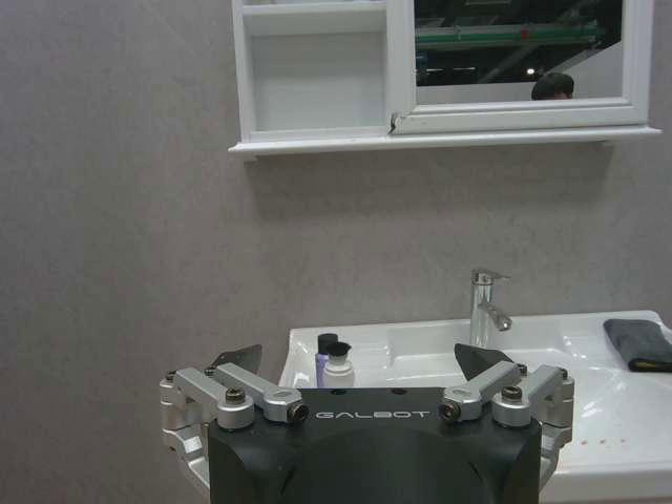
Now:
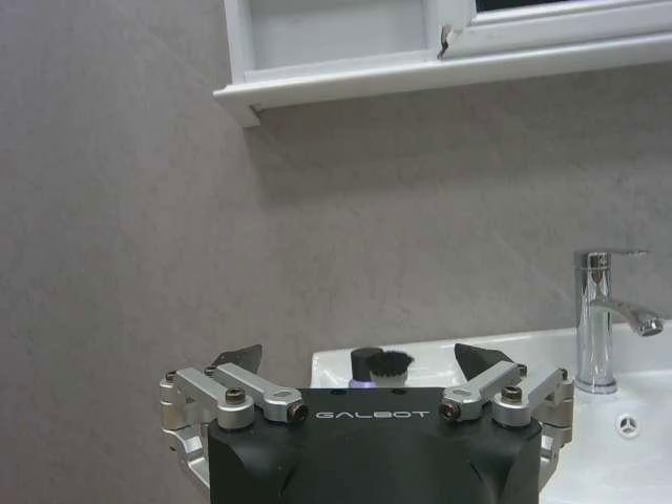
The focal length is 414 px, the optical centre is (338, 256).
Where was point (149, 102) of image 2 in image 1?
[171, 136]
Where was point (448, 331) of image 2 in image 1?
[387, 317]
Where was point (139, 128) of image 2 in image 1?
[162, 156]
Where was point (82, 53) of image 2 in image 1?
[117, 92]
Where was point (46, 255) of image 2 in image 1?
[87, 250]
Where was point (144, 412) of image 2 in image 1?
[163, 367]
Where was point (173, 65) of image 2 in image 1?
[191, 109]
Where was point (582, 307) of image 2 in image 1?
[474, 307]
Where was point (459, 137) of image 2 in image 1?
[403, 180]
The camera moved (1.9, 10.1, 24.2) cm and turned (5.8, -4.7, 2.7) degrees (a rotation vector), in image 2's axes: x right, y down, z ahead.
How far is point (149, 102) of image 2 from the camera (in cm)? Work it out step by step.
Match in image 1: (171, 136)
Lens distortion: small
Corrected for the turn = (171, 136) rotated by (-5.8, 4.7, -2.7) degrees = (208, 190)
Disparity in y = 190 - 102 = 88 px
Pixels from centre = 190 - 256 = -66 px
Depth = (focal length * move down - pixels from centre * move ahead) / disparity = (414 * 10.1 - (-66) * 24.2) / 88 = (4181.4 - (-1597.2)) / 88 = 5778.6 / 88 = 65.7 cm
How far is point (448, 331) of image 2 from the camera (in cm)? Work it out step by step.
Match in image 1: (387, 317)
Lens distortion: small
Corrected for the turn = (387, 317) rotated by (-5.8, 4.7, -2.7) degrees = (427, 358)
Disparity in y = 358 - 331 = 27 px
Pixels from centre = 358 - 256 = 102 px
Depth = (focal length * move down - pixels from centre * move ahead) / disparity = (414 * 10.1 - 102 * 24.2) / 27 = (4181.4 - 2468.4) / 27 = 1713 / 27 = 63.4 cm
